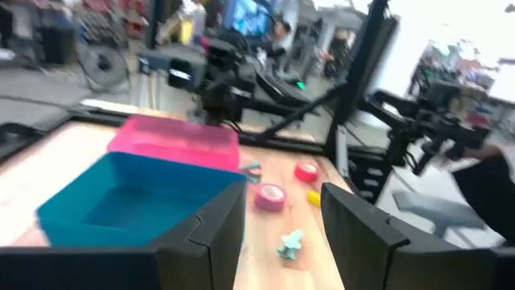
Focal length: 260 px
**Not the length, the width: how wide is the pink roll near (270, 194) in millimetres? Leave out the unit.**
53

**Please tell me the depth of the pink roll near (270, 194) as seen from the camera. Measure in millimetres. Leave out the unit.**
474

